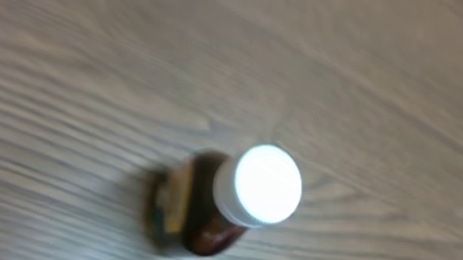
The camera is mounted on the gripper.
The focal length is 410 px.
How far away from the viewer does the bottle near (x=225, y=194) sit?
Roughly 15.4 centimetres
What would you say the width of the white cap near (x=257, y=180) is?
Roughly 3.3 centimetres
